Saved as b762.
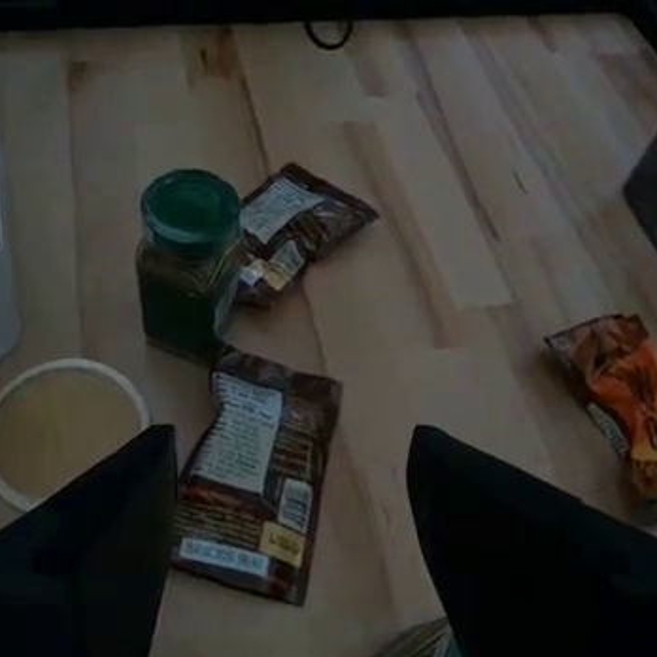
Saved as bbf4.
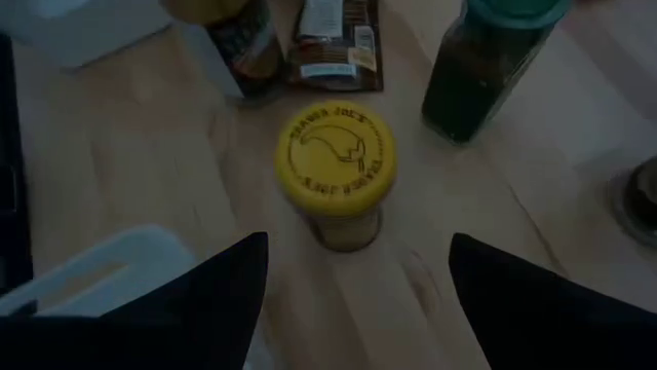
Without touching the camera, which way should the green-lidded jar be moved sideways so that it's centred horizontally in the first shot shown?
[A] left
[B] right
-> B
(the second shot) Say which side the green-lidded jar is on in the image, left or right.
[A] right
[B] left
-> A
